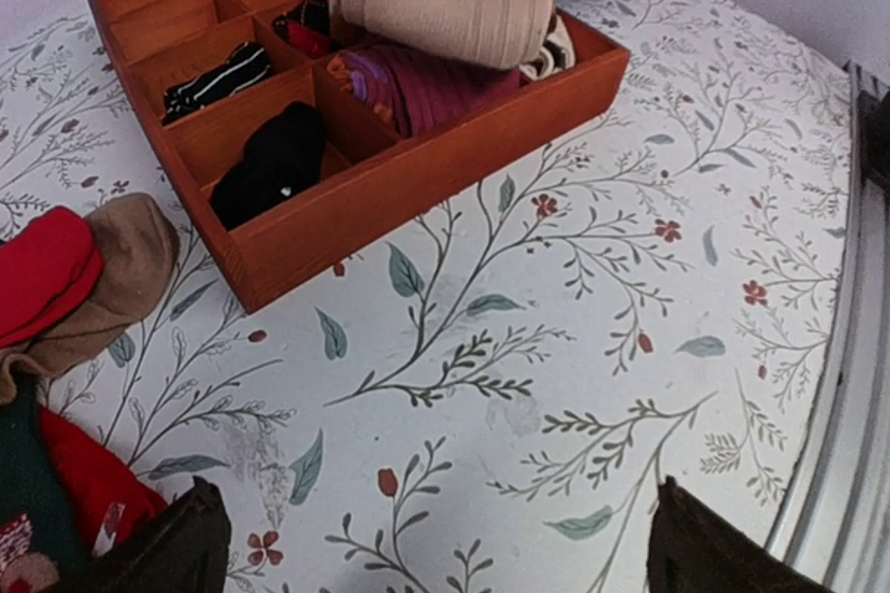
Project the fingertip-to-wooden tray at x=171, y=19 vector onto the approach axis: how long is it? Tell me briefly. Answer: The wooden tray: 299 mm.
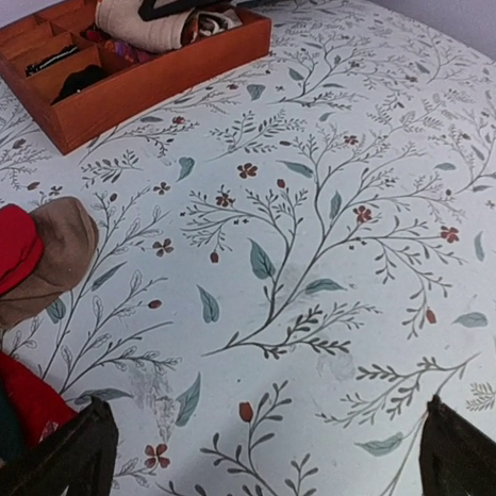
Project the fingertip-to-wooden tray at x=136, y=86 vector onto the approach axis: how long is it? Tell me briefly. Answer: The wooden tray: 269 mm.
